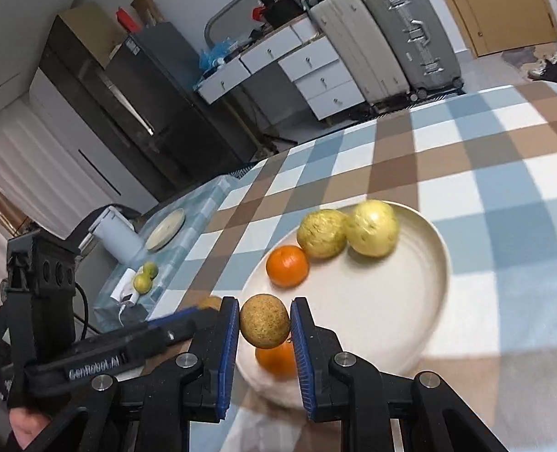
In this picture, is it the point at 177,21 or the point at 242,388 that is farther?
the point at 177,21

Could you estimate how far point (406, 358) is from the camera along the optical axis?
15.5cm

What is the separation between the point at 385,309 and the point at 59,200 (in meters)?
3.68

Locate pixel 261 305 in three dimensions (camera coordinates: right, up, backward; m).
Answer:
(-0.007, -0.034, -0.116)

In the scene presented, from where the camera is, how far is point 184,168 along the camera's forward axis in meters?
2.49

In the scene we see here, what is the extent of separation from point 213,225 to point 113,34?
2.66m

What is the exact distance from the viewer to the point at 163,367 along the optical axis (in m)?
0.07

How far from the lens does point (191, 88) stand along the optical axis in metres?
1.87

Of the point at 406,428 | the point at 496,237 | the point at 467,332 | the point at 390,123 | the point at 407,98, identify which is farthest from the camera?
the point at 407,98

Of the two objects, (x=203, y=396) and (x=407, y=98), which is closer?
(x=203, y=396)

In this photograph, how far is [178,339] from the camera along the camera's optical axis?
0.17 metres

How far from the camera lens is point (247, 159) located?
86.41 inches

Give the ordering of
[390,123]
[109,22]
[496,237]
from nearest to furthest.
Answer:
1. [496,237]
2. [390,123]
3. [109,22]

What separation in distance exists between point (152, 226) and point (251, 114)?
140.2cm

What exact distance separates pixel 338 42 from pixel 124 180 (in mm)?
2669

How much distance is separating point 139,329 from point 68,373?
2.41 inches

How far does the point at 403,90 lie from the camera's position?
1.42m

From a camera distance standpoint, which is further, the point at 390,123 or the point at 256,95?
the point at 256,95

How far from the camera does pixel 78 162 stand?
2.82m

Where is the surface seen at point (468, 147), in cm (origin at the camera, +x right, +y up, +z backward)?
(23.0, 9.6, -27.1)

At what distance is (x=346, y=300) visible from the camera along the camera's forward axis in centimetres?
23.2

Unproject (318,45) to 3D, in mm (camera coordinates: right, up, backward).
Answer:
(247, 1064, -1390)

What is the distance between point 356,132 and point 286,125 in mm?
1945
